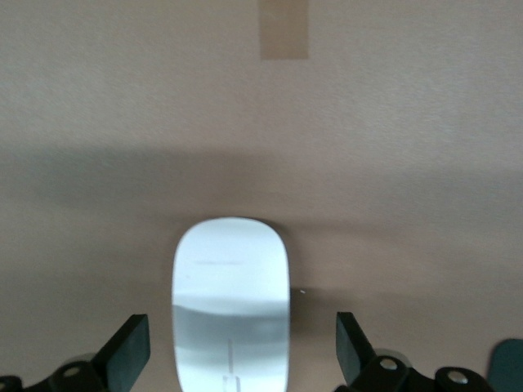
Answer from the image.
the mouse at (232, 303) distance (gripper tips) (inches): 0.5
